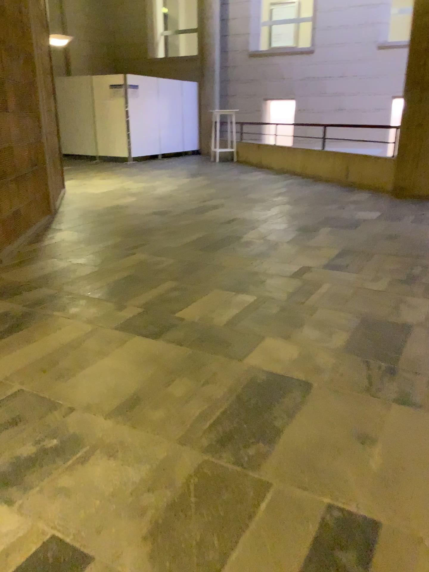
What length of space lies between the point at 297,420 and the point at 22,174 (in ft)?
11.0

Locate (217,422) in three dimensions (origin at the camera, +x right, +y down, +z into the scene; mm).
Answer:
(11, 510, 1698)

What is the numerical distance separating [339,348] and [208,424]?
0.84m

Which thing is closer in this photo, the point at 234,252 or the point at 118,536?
the point at 118,536

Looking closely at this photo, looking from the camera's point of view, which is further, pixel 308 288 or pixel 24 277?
pixel 24 277

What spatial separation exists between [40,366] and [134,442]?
2.37 ft

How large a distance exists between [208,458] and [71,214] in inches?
156

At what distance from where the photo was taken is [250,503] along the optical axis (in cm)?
134

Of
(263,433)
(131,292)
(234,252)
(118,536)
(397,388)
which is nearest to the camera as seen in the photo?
(118,536)

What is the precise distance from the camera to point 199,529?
1260 millimetres

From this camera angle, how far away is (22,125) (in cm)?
398

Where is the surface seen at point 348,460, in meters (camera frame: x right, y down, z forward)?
(0.43, 0.57, 1.50)

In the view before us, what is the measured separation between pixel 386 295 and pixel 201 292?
1.13 meters

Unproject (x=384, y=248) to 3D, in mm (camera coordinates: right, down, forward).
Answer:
(1404, -261, 3900)

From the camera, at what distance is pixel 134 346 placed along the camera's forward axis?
227 cm

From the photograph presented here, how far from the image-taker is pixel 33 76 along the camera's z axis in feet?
13.0

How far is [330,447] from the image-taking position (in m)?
1.57

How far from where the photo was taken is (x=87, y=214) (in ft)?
16.4

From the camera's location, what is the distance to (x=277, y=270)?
3354 millimetres

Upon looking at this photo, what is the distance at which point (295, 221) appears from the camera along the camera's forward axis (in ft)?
15.8

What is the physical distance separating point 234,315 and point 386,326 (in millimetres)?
797

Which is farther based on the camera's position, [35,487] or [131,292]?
[131,292]

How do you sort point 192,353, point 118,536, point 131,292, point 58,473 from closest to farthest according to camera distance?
point 118,536 → point 58,473 → point 192,353 → point 131,292
